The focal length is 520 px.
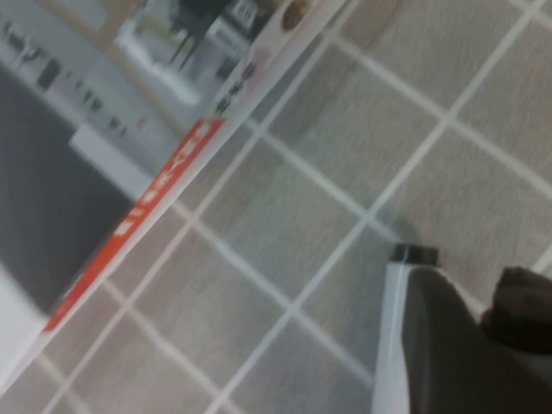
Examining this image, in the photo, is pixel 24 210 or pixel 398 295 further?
pixel 24 210

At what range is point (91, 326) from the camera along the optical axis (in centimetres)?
19.8

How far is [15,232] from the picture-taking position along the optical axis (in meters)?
0.186

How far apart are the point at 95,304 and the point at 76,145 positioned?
0.199 ft

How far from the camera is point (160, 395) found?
0.620 ft

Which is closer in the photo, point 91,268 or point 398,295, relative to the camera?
point 398,295

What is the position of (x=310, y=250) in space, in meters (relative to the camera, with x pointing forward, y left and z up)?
(0.179, -0.014, -0.013)

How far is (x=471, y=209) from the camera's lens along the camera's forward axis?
167 mm

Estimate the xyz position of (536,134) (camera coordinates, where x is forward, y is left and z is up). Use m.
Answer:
(0.164, -0.083, 0.024)

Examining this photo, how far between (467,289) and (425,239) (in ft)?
0.066

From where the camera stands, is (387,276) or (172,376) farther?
(172,376)

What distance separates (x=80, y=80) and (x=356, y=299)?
0.122 metres

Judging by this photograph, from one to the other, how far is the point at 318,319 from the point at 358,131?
2.57 inches

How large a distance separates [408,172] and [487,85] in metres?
0.037

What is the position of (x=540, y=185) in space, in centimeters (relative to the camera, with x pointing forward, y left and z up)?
(16.2, -8.4, 0.8)

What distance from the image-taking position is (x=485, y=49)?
16.9 centimetres

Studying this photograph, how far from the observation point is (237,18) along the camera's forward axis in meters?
0.171

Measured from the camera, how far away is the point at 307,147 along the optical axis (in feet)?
0.596

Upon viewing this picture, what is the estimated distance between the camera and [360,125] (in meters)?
0.178

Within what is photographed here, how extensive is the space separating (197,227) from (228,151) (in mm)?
30

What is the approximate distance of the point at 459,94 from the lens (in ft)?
0.559
